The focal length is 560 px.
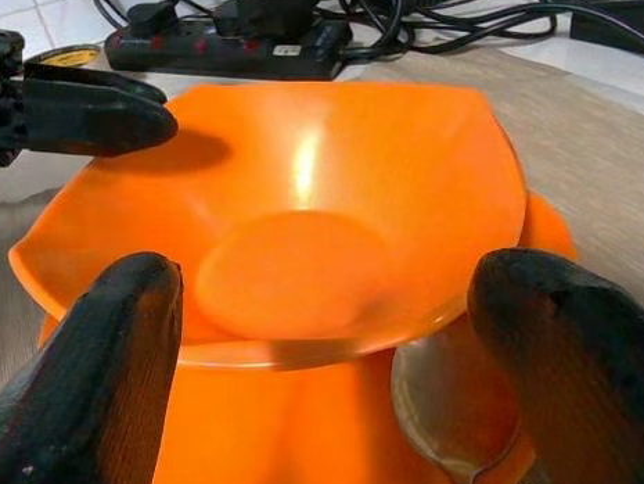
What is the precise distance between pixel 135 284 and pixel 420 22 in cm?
44.2

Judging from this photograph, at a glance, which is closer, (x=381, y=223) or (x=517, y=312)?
(x=517, y=312)

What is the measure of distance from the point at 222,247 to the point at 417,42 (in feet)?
0.935

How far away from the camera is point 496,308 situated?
0.317ft

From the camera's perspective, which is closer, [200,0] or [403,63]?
[403,63]

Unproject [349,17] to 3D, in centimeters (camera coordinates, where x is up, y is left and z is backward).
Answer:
(20.6, -2.5, -50.2)

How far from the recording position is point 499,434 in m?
0.179

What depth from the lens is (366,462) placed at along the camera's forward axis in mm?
185

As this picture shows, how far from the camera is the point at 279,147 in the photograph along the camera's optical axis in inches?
11.42

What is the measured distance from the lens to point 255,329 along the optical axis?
0.236 meters

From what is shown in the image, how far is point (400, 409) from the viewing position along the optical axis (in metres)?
0.187

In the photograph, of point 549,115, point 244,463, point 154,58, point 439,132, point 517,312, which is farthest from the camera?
point 154,58

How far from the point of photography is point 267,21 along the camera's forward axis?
1.422 feet

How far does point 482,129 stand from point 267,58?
0.266 m

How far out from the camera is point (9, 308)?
11.03 inches

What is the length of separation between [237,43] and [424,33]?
0.161m

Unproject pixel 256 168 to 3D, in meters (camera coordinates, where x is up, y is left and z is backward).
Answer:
(0.039, 0.035, -0.291)
